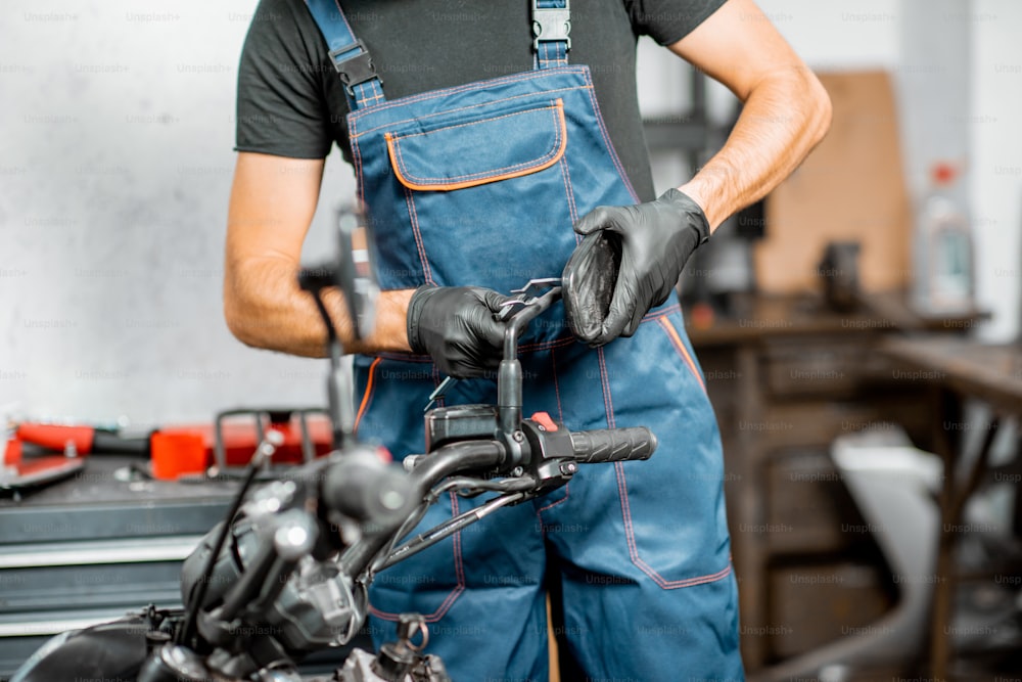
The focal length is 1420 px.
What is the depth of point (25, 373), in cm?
215.7
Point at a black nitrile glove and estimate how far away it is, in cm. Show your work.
Pixel: (634, 259)
Endpoints: (572, 330), (687, 197)
Size in the image = sqrt((687 - 572)^2 + (330 - 197)^2) = 176 px
Real size ≈ 18.4 cm
Depth = focal length * real size / size in the image = 1420 * 18.4 / 176 = 148.5 cm
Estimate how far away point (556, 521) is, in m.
1.599
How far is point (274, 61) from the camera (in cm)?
169.6
